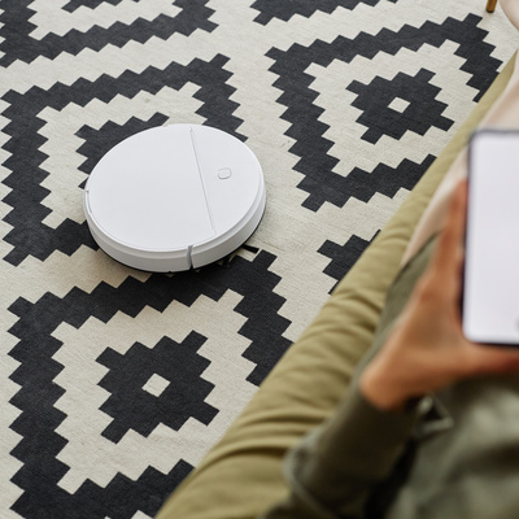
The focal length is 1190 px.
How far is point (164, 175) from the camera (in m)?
2.25
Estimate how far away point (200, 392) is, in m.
2.09
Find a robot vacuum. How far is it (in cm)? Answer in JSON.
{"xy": [174, 197], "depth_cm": 221.5}
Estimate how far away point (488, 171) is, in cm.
122.9
